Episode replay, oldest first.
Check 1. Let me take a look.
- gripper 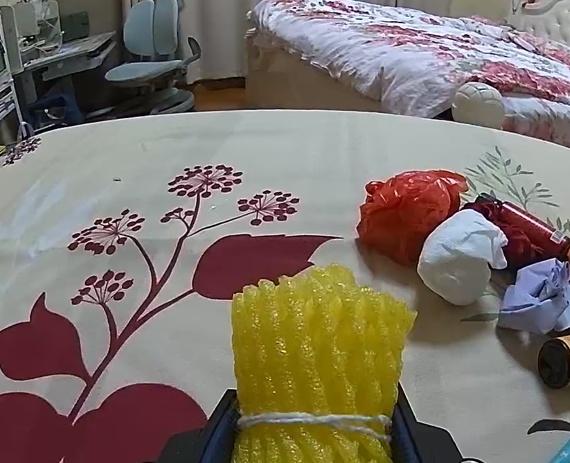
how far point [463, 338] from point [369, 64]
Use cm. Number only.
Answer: 75.7
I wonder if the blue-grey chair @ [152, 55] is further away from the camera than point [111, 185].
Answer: yes
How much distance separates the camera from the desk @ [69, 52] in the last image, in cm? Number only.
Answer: 165.9
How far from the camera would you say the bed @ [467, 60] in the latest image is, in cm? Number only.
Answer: 71.4
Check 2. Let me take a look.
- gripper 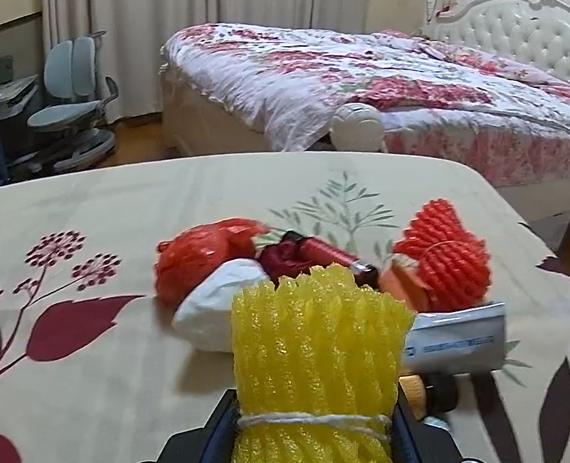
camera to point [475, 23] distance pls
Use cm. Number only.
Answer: 227.4
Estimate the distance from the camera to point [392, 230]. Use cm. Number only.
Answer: 31.8
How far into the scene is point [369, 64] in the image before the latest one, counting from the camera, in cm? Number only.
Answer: 79.3
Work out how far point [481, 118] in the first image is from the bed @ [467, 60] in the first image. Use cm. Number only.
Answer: 22.9
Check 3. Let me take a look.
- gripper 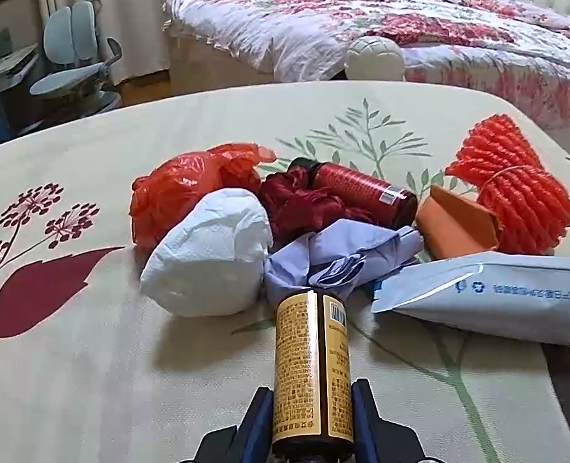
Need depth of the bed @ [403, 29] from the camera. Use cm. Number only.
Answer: 63.9
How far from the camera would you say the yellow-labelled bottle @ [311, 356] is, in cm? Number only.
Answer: 10.9
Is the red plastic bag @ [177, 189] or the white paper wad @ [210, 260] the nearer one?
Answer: white paper wad
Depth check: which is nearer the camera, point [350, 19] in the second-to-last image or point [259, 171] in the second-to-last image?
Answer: point [259, 171] in the second-to-last image
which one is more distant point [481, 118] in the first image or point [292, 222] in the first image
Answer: point [481, 118] in the first image
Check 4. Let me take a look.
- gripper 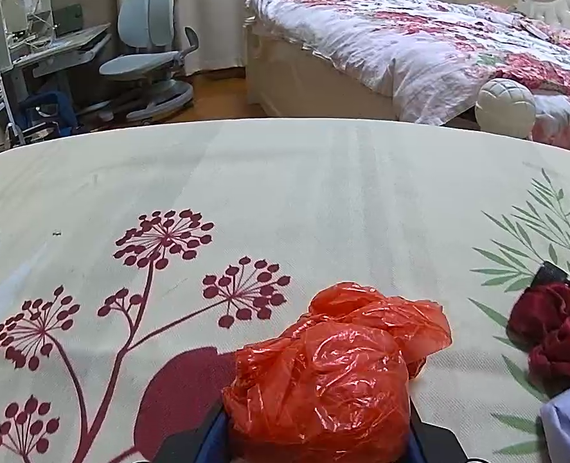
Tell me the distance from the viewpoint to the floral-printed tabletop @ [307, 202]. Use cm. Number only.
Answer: 23.4
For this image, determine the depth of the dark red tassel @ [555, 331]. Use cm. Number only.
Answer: 13.0
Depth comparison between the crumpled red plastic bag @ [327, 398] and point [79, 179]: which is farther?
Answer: point [79, 179]
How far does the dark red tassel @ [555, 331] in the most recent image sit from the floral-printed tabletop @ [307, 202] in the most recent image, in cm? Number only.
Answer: 15.2
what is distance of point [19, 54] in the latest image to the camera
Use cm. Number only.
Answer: 152.0
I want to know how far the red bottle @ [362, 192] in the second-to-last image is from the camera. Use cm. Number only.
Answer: 18.7
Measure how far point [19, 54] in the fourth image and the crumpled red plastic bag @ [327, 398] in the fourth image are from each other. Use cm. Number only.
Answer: 220.4
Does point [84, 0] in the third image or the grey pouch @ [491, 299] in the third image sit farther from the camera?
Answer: point [84, 0] in the third image
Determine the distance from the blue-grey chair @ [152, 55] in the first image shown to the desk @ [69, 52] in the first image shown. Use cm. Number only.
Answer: 64.7
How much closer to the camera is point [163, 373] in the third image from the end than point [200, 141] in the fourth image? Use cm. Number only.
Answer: 12.1
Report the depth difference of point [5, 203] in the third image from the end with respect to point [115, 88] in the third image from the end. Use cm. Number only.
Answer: -178.0
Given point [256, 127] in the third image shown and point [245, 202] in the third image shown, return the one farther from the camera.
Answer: point [256, 127] in the third image shown
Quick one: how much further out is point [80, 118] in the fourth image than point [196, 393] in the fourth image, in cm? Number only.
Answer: 203.1
